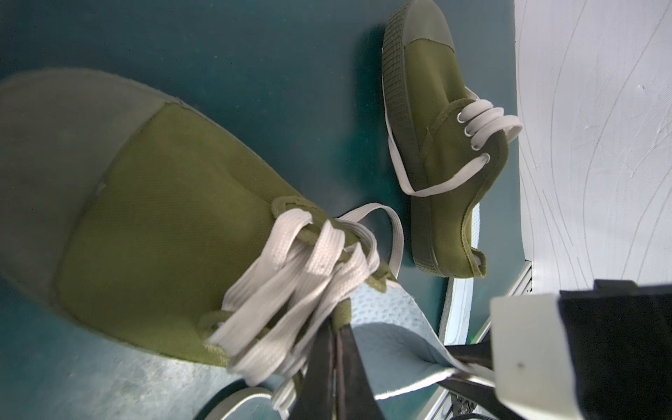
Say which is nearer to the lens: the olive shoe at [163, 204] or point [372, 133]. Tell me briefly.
The closer one is the olive shoe at [163, 204].
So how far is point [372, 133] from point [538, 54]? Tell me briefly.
Around 48.4 cm, point to point.
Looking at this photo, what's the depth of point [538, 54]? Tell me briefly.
About 46.0 cm.
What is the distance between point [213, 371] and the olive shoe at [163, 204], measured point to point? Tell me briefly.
The distance is about 10.8 cm.
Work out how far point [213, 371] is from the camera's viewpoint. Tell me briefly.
The depth is 14.7 cm.
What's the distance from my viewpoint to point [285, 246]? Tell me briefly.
About 9.4 cm from the camera.
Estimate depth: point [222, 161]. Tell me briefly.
Roughly 11.3 cm from the viewpoint.
